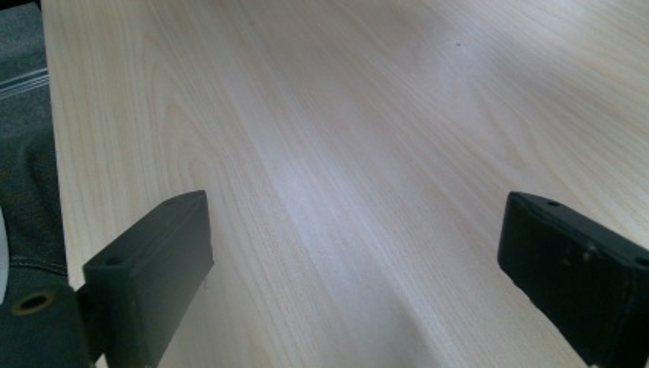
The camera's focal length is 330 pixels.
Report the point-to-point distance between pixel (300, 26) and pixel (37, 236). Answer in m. 0.260
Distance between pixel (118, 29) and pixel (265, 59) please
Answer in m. 0.126
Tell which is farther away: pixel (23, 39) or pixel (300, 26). pixel (23, 39)
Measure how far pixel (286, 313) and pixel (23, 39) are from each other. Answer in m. 1.842
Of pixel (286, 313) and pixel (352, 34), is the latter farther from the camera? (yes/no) Yes
